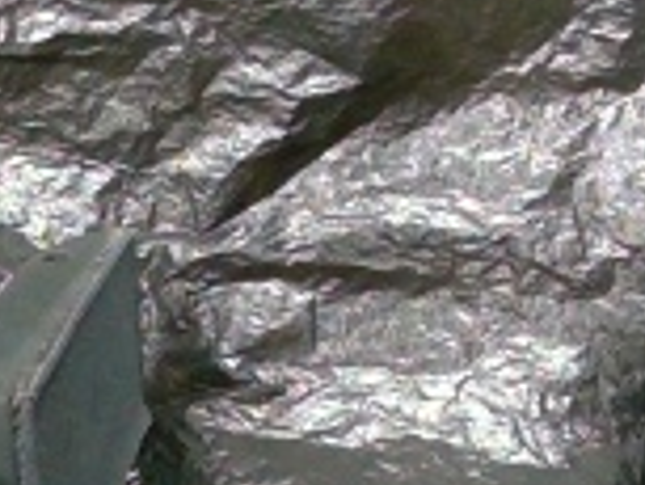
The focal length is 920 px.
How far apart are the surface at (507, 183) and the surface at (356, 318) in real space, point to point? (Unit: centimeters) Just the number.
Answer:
2.5
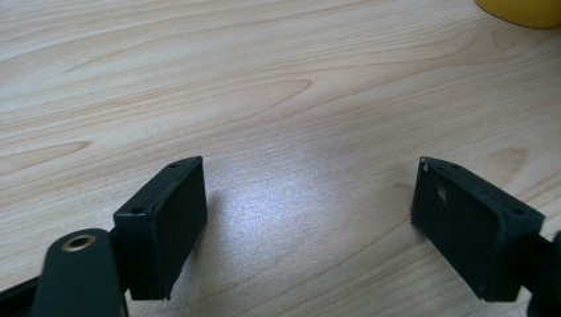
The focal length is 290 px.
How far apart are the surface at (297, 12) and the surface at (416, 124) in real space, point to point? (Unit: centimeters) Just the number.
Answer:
9.0
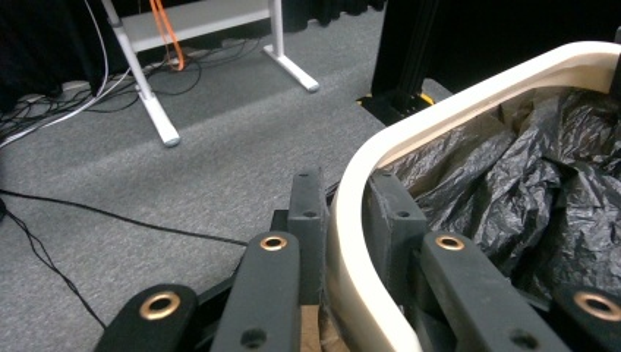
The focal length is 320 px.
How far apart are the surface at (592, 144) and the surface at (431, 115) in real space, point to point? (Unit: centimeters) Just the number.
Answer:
7.0
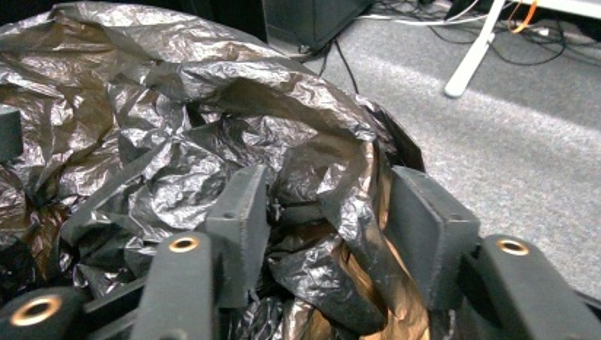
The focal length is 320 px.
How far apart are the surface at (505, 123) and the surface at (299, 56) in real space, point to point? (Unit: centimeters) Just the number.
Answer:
95.0
